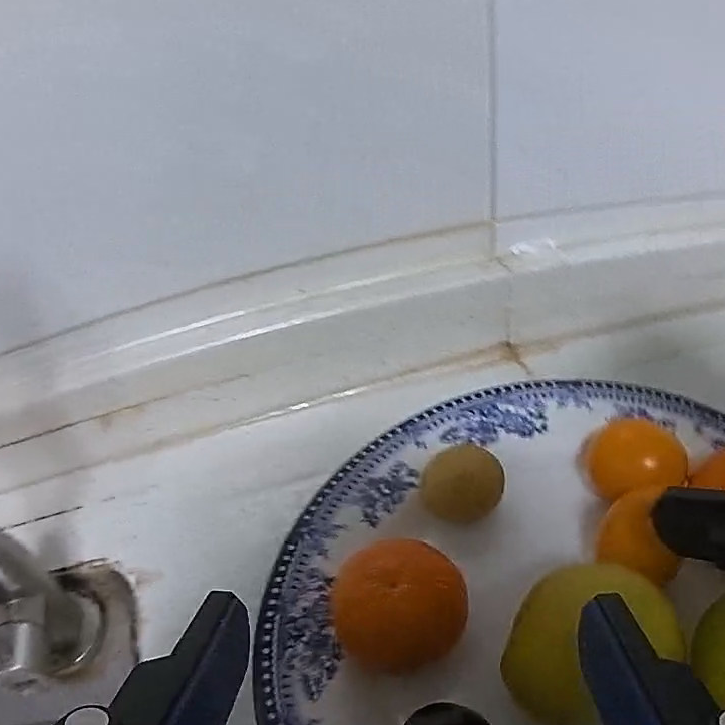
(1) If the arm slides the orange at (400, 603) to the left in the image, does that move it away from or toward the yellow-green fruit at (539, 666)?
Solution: Away from
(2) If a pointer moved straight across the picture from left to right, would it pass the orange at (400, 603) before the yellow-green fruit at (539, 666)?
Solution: Yes
